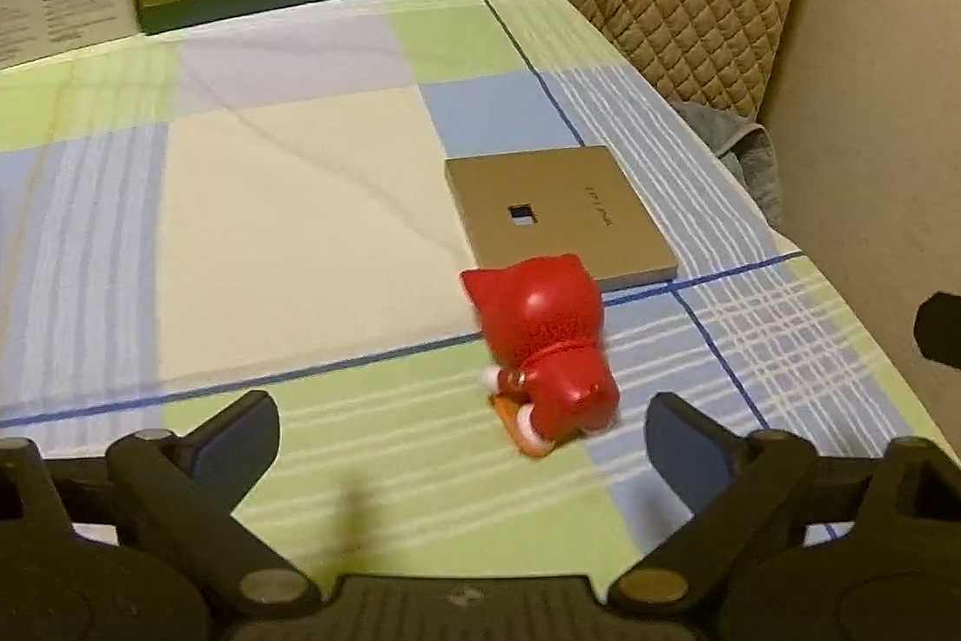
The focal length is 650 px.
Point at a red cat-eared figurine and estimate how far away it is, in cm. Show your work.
Position in the image: (540, 308)
Endpoints: (525, 260), (562, 439)
Apparent size = √((562 − 525)² + (439 − 260)²) = 183 px
Physical size ≈ 6.6 cm
Distance from the camera = focal length × physical size ÷ apparent size = 650 × 6.6 ÷ 183 = 23.4 cm
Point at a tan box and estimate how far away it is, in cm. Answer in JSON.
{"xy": [540, 203], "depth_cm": 30.1}
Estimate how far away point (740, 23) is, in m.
0.70
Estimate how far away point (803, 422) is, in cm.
24.0
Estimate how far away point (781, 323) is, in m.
0.28
